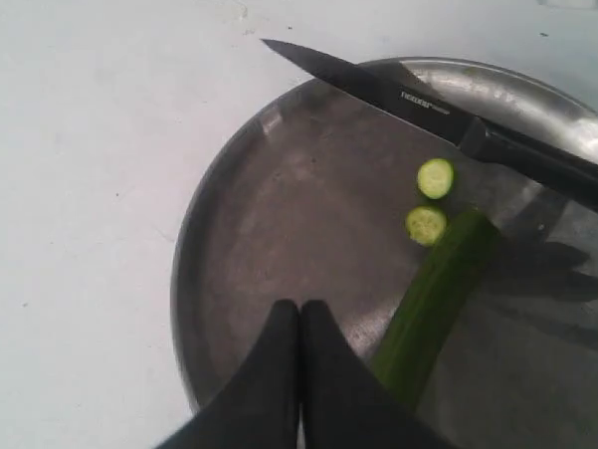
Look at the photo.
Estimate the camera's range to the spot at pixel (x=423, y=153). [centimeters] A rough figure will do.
28 centimeters.
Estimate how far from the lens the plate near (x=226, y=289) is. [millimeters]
253 millimeters.
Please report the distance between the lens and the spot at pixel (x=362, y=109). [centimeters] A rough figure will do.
30 centimeters.
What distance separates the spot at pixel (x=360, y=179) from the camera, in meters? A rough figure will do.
0.28 meters.
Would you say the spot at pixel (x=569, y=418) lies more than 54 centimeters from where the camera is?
No.
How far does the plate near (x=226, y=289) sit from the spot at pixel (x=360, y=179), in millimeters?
96 millimeters.
